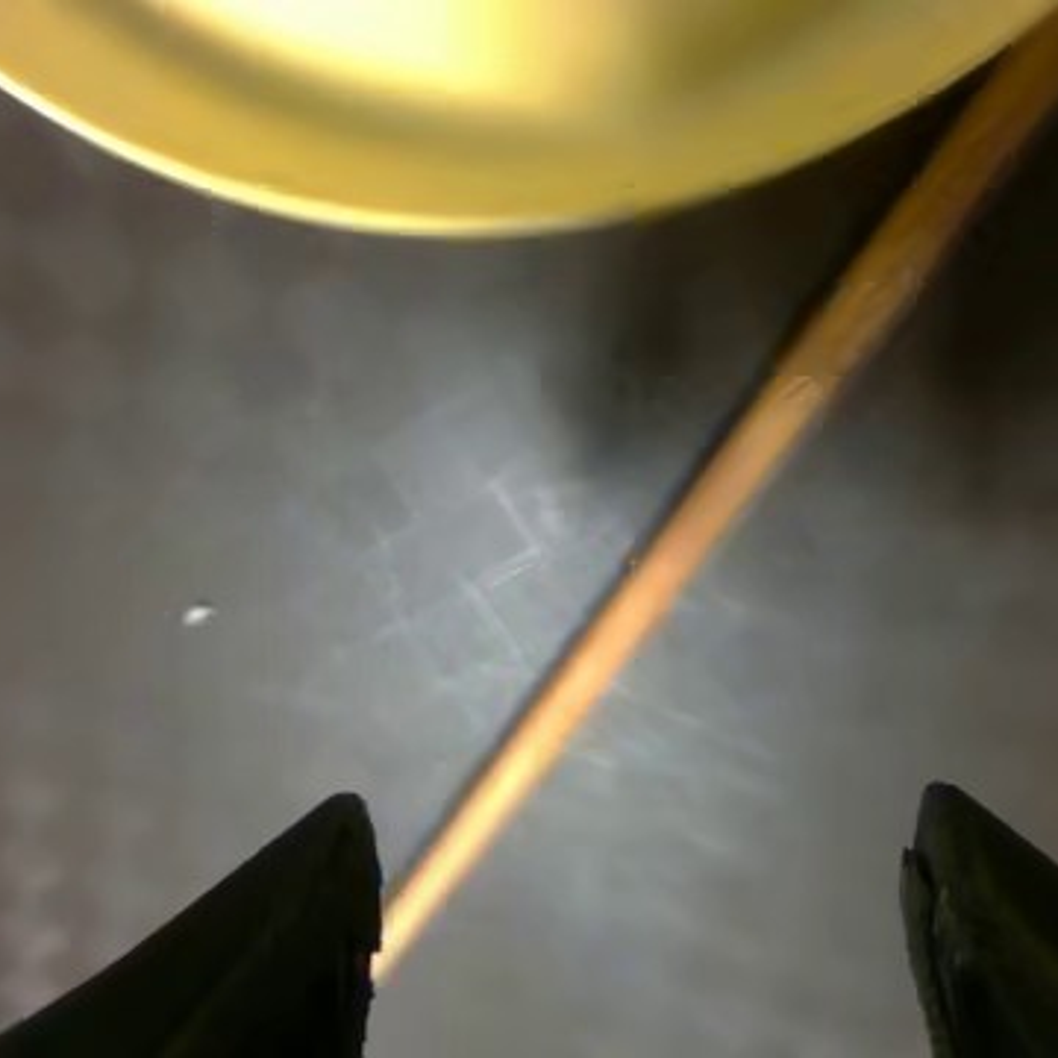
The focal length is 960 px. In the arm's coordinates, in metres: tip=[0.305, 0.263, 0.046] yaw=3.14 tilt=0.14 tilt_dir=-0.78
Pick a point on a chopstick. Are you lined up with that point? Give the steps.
Chopstick: pixel (692, 545)
Where the gripper would land: (662, 641)
Gap right in the picture ≈ 0.005 m
Gap up in the picture ≈ 0.016 m
Picture right, in the arm's axes = (cos(yaw), sin(yaw)) = (cos(3.14), sin(3.14)) = (-1.000, 0.002)
Picture up, in the arm's axes = (-sin(yaw), cos(yaw)) = (-0.002, -1.000)
Move = gap right × picture right + gap up × picture up = 0.005 × (-1.000, 0.002) + 0.016 × (-0.002, -1.000) = (-0.005, -0.016) m
Goal = tip + move = (0.305, 0.263) + (-0.005, -0.016) = (0.300, 0.247) m
Length of the move = √((-0.005)² + (-0.016)²) = 0.017 m
Lined up (within 0.02 m)? 0.017 < 0.02, so yes
